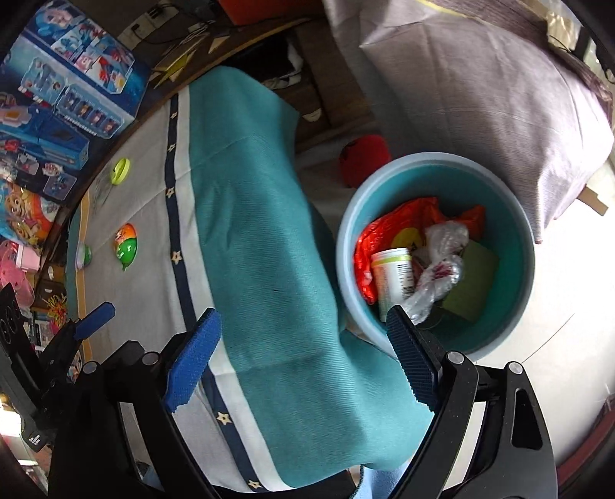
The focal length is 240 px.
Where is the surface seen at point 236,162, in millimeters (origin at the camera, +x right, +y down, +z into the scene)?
(-77, -94, 236)

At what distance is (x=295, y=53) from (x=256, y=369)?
540 mm

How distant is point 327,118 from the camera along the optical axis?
54.4 cm

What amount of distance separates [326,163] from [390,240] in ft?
1.579

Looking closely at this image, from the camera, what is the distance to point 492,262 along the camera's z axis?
240 millimetres

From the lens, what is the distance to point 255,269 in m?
0.204

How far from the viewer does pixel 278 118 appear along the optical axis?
0.395m

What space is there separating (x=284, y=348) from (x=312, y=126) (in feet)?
1.809

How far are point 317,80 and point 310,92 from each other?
0.043 metres

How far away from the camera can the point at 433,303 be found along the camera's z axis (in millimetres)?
247

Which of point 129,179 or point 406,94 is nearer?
point 406,94

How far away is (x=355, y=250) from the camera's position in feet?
0.904

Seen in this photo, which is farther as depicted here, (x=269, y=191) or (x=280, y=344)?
(x=269, y=191)

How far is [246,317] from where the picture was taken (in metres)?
0.196

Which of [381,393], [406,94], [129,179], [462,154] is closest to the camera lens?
[381,393]

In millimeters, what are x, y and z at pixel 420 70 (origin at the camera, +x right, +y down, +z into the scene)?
(155, -242, 225)

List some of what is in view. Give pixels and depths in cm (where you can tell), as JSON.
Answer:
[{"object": "covered sofa", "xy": [481, 88]}, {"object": "white bottle", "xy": [392, 277], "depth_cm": 27.0}, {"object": "teal bin", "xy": [516, 215]}, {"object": "orange bag", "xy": [385, 227], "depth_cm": 31.0}]

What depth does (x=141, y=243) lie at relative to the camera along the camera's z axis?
263 mm
